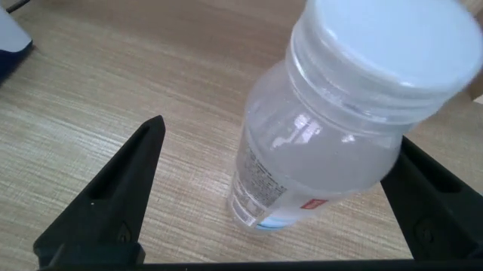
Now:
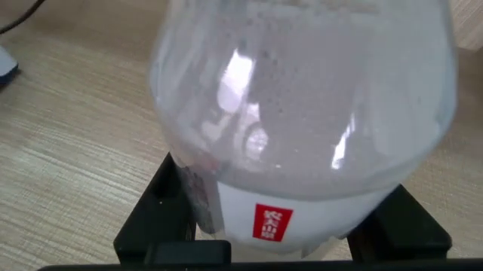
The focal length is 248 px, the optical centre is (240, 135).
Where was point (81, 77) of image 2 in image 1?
[91, 52]
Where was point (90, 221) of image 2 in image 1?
hidden
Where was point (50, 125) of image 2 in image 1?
[67, 96]
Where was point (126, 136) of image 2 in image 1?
[135, 106]
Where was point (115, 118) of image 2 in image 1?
[125, 90]
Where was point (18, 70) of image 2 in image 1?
[32, 46]
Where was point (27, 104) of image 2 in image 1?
[44, 77]
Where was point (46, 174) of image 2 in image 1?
[68, 138]
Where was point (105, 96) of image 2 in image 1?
[114, 70]
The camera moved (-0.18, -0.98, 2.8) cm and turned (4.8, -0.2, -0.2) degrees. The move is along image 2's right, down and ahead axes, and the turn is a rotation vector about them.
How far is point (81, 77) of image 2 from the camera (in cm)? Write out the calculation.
Match in image 1: (91, 52)
Lens distortion: small
Corrected for the turn = (91, 52) rotated by (-4.8, 0.2, 0.2) degrees = (96, 74)
Parallax in x = 96 − 81 = 15 px
Pixels from centre = 96 − 240 = -144 px
Depth = (focal length × move right − pixels from centre × move ahead) / parallax = (248 × (-0.18) − (-144) × 2.8) / 15 = (-44.64 − (-403.2)) / 15 = 358.56 / 15 = 23.9 cm
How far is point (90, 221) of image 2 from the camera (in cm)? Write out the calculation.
Match in image 1: hidden, so can't triangulate
Depth ≈ 18.1 cm
